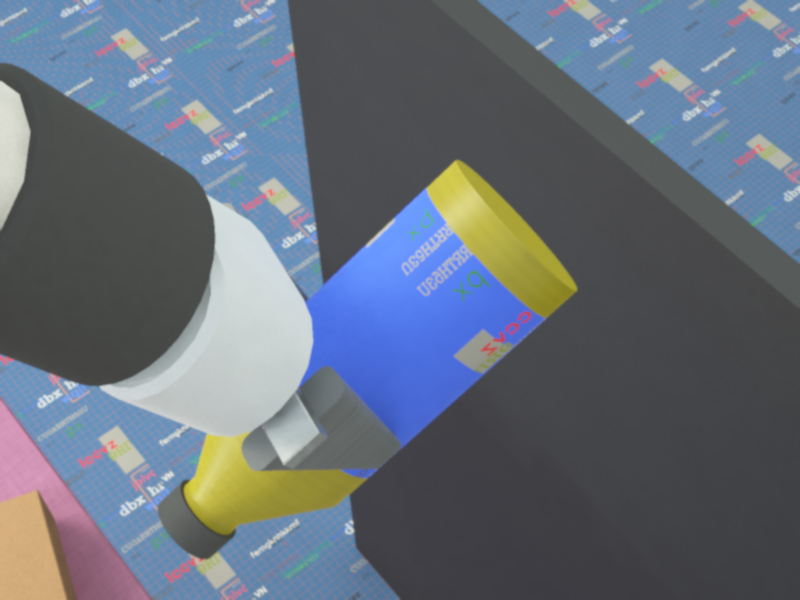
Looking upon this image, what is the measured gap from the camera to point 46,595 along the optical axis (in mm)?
780

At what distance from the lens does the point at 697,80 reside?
2.136 meters

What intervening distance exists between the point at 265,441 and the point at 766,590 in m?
0.498

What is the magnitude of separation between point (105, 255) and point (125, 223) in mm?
11

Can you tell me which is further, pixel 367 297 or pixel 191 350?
pixel 367 297

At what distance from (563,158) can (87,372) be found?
405 mm

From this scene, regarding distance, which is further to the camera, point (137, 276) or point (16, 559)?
point (16, 559)

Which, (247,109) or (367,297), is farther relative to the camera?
(247,109)

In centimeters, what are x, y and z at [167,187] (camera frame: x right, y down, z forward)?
(-6.7, -3.2, 38.2)

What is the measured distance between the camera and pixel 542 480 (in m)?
1.038

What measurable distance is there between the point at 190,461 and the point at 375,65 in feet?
3.356

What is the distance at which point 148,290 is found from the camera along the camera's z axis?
0.373m

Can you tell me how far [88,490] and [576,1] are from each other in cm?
114.0

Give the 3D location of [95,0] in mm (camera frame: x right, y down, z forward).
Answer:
(-518, -510, 2267)

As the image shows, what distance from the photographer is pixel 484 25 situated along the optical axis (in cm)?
74.4

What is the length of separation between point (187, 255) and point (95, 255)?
34 mm

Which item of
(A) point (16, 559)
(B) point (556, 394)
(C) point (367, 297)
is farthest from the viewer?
(B) point (556, 394)

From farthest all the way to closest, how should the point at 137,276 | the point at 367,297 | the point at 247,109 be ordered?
the point at 247,109 → the point at 367,297 → the point at 137,276

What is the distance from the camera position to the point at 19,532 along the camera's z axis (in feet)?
2.634

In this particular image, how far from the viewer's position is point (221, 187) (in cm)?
203.6

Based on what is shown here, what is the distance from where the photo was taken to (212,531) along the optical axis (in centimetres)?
51.6

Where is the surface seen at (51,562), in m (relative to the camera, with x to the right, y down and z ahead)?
(-0.207, 0.156, 0.792)

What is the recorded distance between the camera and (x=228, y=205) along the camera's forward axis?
18.98 inches
